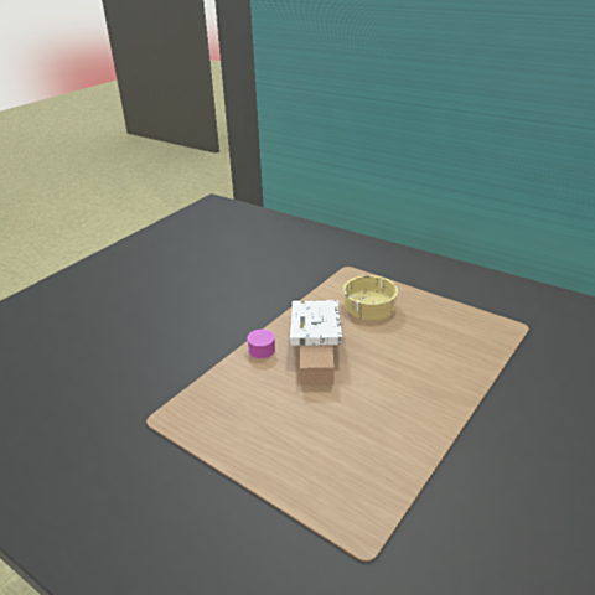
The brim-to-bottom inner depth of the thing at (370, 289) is 2 cm.
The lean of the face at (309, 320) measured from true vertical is 77 deg.
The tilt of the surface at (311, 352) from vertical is 90 deg.
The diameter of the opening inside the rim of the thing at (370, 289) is 7 cm.
